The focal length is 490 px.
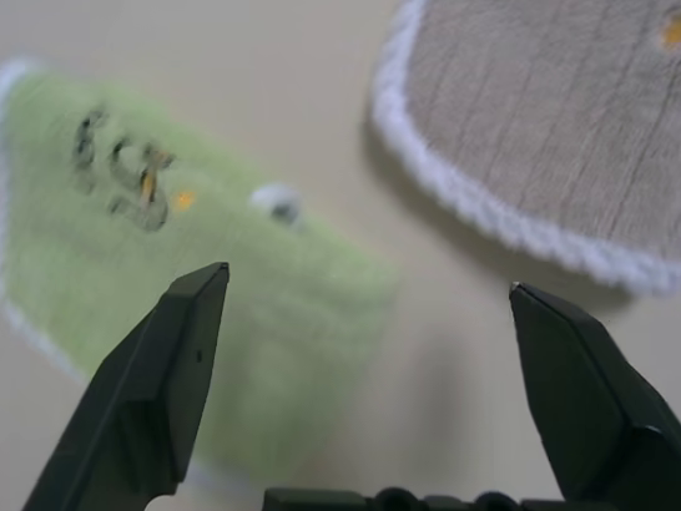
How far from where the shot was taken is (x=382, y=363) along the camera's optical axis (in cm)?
20.8

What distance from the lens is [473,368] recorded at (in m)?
0.19

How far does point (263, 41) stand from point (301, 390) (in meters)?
0.15

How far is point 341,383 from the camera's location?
0.682ft

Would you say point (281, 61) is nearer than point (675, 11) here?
No

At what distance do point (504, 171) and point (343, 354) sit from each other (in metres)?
0.10

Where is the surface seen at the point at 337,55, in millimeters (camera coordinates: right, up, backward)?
(-1, 78, -193)

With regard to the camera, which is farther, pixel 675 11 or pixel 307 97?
pixel 307 97

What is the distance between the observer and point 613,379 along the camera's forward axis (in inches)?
3.28

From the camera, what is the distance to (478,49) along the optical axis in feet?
0.53

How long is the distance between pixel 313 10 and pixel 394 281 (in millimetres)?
111

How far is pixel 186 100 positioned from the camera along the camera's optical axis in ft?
0.75

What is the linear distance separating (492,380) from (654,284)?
65mm

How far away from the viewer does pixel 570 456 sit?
9.1 cm

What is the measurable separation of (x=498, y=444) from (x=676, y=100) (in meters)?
0.13

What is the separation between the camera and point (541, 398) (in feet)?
0.34

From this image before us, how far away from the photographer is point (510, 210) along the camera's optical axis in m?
0.16

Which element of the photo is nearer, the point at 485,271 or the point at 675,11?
the point at 675,11

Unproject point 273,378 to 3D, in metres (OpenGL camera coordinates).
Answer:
(-0.028, -0.052, -0.206)

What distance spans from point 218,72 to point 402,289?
124mm

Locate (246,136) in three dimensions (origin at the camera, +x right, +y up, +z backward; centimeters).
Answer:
(-4.1, 5.2, -21.7)
